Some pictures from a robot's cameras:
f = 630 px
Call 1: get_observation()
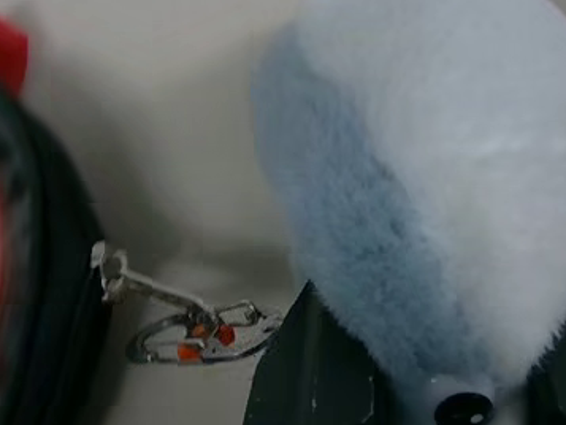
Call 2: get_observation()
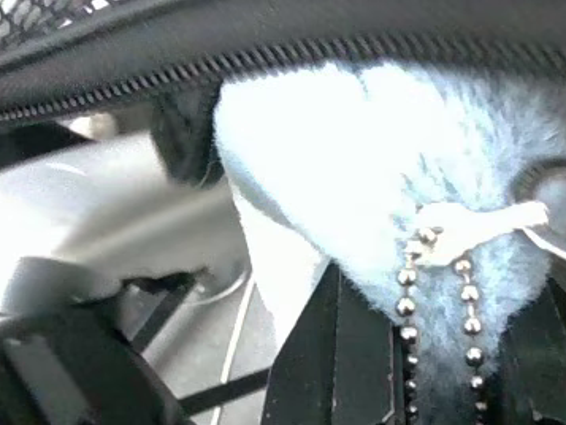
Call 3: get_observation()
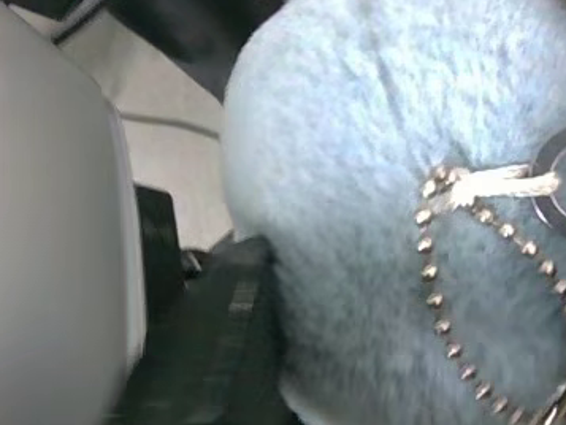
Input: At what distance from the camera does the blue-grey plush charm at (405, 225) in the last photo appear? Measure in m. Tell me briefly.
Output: 0.079 m from the camera.
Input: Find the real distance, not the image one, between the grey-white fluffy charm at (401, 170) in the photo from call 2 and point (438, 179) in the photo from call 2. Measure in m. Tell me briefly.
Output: I'd say 0.004 m.
